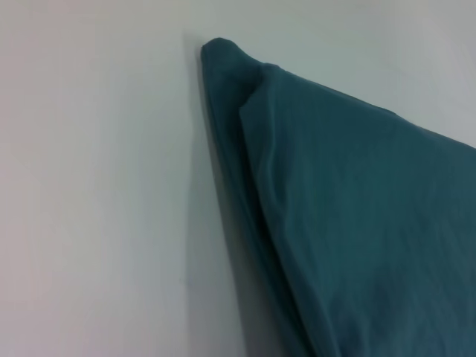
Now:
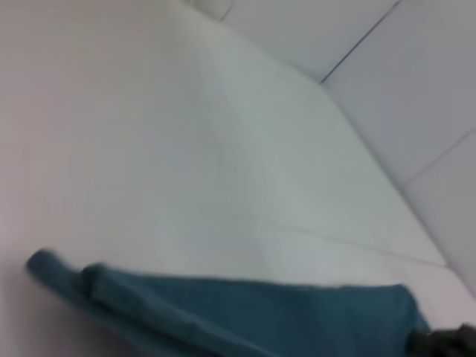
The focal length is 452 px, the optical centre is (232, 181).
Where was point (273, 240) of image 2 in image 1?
[415, 102]
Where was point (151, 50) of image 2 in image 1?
out of view
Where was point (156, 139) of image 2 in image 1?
out of view
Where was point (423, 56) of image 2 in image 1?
out of view
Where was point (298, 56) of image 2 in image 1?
out of view
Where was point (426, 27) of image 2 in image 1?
out of view
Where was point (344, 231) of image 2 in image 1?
out of view
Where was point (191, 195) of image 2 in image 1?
[327, 25]
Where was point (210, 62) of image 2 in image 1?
out of view
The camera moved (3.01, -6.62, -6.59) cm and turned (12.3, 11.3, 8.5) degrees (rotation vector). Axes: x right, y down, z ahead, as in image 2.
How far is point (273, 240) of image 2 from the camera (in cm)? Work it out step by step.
Same point in image 1: (415, 102)
Lens distortion: small
With the camera's turn undone = (415, 102) rotated by (-12.3, -11.3, -8.5) degrees = (310, 184)
Parallax in y = 184 − 240 = -56 px
Pixels from centre = 184 − 181 = 3 px
Depth = (focal length × move down − pixels from centre × move ahead) / parallax = (452 × (-6.62) − 3 × (-6.59)) / (-56) = (-2992.24 − (-19.77)) / (-56) = -2972.47 / (-56) = 53.1 cm
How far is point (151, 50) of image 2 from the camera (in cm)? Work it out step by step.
Same point in image 1: out of view, so can't triangulate
Depth by eye ≈ 66.8 cm
